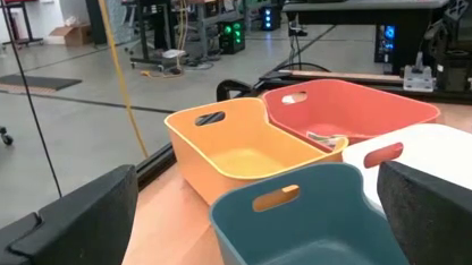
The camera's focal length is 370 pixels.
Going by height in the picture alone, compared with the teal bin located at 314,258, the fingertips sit higher.
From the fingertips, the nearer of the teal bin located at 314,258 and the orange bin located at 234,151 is the teal bin.
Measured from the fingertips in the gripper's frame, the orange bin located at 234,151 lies 0.008 m right, 0.185 m down and 0.393 m forward.
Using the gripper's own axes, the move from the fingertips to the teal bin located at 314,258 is 0.075 m right, 0.185 m down and 0.172 m forward.
